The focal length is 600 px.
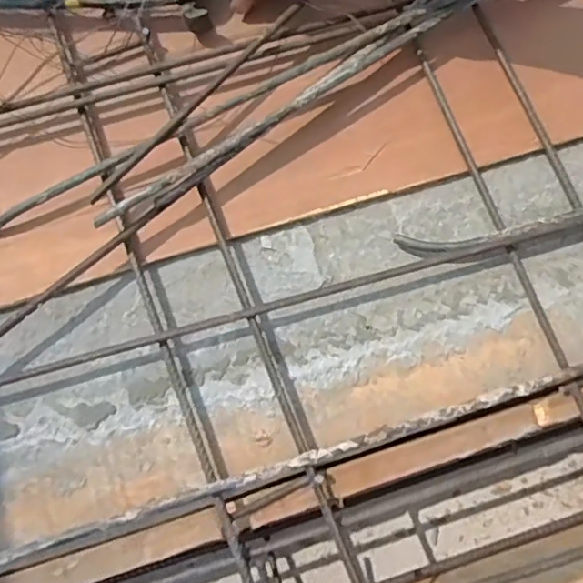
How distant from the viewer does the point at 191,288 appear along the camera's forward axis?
37.5 centimetres

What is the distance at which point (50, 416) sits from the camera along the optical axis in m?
0.37

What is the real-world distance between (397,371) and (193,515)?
141 millimetres

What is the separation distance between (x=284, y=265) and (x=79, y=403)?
14.5cm

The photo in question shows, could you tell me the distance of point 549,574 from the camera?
356 millimetres

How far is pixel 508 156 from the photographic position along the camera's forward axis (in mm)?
377

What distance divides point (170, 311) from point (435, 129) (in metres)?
0.20

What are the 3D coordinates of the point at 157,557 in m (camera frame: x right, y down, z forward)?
(-0.072, 0.141, 0.345)

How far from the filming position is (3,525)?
0.35 meters

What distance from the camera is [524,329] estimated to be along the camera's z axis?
36.5 cm

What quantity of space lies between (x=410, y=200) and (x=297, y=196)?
73 millimetres

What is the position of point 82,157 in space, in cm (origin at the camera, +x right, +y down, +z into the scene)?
(-13.6, -8.9, 38.6)

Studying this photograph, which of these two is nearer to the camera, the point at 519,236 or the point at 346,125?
the point at 519,236

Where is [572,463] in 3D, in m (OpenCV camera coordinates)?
(0.214, 0.128, 0.470)

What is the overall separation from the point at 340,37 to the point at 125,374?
0.25 meters

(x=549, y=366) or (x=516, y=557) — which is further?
(x=516, y=557)

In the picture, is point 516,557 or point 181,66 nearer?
point 181,66

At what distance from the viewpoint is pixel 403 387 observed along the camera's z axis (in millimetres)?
361

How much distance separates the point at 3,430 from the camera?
36.4cm

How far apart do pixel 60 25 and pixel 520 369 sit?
1.230 ft

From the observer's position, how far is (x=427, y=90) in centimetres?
38.1
